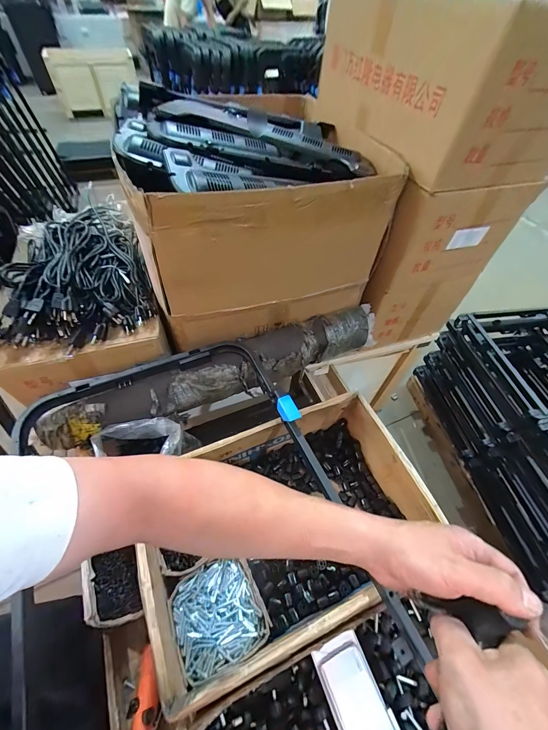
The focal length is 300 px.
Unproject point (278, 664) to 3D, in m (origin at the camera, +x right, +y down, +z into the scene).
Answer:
(0.006, 0.451, 0.457)

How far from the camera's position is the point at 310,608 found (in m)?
0.557

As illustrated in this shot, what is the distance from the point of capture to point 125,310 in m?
0.687

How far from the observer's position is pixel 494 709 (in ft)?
0.661

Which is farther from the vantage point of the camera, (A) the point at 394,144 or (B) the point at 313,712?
(A) the point at 394,144

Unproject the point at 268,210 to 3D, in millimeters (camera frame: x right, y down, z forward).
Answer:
(-9, -280, 548)

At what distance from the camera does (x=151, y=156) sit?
58.4 centimetres

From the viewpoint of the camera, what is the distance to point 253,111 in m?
0.799

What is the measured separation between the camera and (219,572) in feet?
1.904

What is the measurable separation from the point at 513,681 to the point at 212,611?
481 millimetres

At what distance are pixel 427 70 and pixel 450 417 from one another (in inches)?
53.23

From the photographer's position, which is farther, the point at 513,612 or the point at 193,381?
the point at 193,381

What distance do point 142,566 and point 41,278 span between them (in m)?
0.607

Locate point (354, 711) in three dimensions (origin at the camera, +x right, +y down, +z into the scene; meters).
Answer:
(0.126, 0.540, 0.473)

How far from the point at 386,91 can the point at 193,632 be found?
110.0cm

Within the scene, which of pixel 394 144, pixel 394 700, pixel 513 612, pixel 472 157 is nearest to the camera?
pixel 513 612

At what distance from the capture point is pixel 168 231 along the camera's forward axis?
0.534 m

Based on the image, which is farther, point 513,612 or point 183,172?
point 183,172

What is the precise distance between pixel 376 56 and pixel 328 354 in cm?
64.0

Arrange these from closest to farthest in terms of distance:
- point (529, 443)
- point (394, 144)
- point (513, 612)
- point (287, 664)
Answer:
point (513, 612), point (287, 664), point (394, 144), point (529, 443)

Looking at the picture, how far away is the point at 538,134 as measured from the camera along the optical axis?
57.4cm

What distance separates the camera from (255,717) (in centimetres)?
48.9

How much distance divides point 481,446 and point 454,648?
1.280 meters
